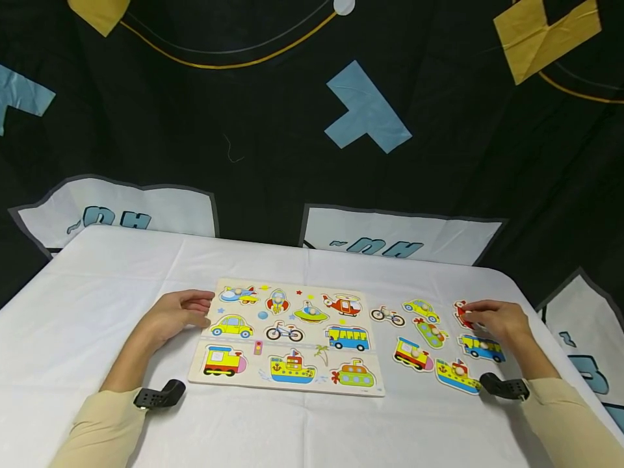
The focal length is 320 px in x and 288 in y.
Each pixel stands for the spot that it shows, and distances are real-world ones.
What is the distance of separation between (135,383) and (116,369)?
0.104ft

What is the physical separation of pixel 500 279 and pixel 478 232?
0.509 ft

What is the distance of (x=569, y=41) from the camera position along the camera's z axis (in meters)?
0.456

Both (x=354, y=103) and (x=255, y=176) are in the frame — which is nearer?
(x=354, y=103)

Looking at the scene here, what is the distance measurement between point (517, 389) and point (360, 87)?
0.539 m

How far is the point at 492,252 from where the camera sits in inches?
29.63

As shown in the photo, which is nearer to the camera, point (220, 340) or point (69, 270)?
point (220, 340)

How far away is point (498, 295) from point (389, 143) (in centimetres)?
45.2

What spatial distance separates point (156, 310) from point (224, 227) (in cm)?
29.0

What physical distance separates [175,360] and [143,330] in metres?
0.087

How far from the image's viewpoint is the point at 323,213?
26.56 inches

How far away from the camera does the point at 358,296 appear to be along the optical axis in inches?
25.55

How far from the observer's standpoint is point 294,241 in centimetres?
72.9

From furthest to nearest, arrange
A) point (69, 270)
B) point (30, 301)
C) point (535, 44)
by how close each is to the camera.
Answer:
point (69, 270) > point (30, 301) > point (535, 44)

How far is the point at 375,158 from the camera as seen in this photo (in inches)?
22.68

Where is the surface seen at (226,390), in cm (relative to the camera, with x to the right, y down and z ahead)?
(-12.4, 25.5, 45.5)

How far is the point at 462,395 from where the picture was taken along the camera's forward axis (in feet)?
1.667

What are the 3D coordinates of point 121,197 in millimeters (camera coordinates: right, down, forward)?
(-407, -86, 649)

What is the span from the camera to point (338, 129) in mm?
531

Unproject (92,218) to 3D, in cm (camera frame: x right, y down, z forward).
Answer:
(-50.1, -4.0, 68.9)

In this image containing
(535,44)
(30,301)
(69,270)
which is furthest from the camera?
(69,270)

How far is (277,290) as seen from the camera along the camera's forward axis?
2.044 ft

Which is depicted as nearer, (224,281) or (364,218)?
(224,281)
